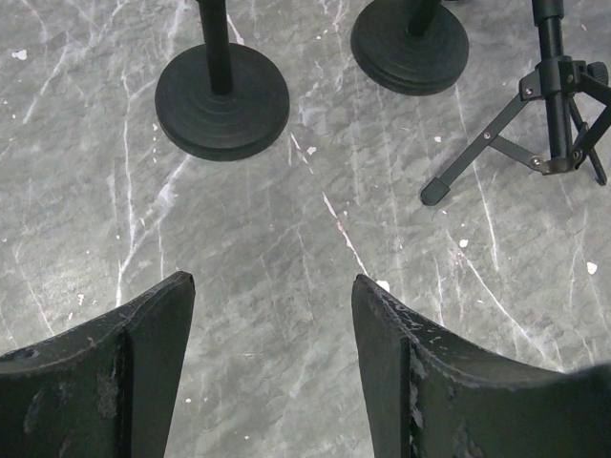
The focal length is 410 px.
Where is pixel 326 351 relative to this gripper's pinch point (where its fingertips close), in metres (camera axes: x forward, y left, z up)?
(0.138, -0.027, -0.067)

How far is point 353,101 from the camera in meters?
0.364

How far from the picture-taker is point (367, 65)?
0.372 m

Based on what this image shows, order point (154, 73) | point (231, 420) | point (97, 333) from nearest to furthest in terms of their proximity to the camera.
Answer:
1. point (97, 333)
2. point (231, 420)
3. point (154, 73)

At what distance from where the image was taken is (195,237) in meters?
0.303

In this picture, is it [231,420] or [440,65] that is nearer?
[231,420]

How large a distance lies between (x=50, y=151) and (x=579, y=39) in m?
0.507

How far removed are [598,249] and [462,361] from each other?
34.2cm

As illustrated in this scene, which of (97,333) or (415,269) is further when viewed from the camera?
(415,269)

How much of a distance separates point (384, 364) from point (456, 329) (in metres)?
0.231

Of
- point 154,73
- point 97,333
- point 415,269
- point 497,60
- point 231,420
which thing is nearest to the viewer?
point 97,333

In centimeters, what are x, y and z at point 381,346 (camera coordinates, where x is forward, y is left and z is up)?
(10.0, -1.8, -2.9)

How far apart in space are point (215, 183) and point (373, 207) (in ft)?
0.414

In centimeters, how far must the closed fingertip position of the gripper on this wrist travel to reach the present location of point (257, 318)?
14.8

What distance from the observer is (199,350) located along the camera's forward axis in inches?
10.86

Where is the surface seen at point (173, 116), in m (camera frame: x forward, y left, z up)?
(0.318, 0.104, 0.088)

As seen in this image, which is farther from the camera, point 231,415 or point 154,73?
point 154,73

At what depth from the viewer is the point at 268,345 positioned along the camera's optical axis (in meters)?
0.283

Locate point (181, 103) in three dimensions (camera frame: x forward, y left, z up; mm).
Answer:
(321, 98, 99)

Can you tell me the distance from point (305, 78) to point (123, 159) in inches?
6.71

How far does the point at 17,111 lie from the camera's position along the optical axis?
319 mm

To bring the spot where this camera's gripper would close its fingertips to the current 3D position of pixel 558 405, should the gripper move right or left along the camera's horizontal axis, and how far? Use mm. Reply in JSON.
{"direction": "right", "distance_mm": 37}

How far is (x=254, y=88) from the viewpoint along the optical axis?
0.335 m

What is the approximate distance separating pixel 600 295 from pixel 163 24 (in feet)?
1.422

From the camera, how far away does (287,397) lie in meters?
0.273

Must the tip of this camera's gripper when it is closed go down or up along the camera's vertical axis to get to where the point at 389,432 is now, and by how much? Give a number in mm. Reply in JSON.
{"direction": "down", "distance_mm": 28}

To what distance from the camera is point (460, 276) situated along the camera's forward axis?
0.320 metres
